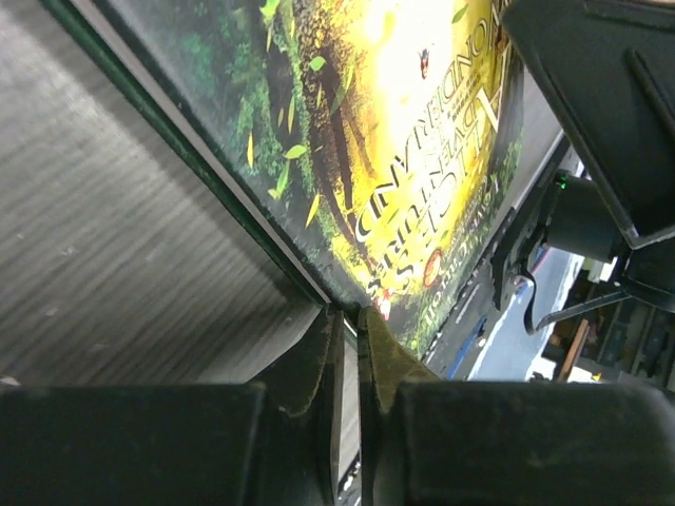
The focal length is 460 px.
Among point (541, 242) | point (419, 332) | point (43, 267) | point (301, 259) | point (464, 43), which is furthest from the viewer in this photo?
point (541, 242)

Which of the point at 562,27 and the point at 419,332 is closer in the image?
the point at 562,27

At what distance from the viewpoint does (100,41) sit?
7.3 centimetres

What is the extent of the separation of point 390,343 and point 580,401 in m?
0.069

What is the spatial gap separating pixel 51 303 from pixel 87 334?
1.1cm

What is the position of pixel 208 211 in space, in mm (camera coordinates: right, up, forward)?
(-29, 9, 104)

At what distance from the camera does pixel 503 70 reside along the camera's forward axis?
7.34 inches

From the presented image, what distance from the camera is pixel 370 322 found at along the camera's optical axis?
0.118m

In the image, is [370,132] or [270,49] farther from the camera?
[370,132]

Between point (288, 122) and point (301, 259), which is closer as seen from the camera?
point (288, 122)

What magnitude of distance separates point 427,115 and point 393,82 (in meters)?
0.025

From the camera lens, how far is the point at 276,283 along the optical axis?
0.436 ft

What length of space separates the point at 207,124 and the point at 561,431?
76 millimetres

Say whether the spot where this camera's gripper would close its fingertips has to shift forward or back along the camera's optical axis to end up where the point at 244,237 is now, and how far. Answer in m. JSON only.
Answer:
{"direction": "back", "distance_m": 0.033}

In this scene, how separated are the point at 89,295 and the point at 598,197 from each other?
36.4 cm

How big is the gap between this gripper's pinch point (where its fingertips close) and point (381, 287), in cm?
1.7

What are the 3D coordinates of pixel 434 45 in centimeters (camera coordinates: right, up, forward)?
(2.9, 6.2, 13.5)

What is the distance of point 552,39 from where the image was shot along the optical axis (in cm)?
12.5

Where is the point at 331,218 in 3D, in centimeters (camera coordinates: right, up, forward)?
(-0.1, 0.9, 12.3)

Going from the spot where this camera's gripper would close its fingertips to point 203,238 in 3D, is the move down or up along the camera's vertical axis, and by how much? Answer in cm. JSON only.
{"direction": "up", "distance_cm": 2.2}

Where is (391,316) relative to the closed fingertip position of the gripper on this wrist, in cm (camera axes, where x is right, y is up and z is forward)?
(1.7, -0.6, 2.4)

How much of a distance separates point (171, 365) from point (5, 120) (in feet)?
0.207

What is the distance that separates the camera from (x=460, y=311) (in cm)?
29.1

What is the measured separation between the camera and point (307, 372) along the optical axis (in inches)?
3.33

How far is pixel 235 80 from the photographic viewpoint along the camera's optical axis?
0.086 meters

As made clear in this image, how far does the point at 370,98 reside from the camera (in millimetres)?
119

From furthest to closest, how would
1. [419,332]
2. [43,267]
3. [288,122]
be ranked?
[419,332], [288,122], [43,267]
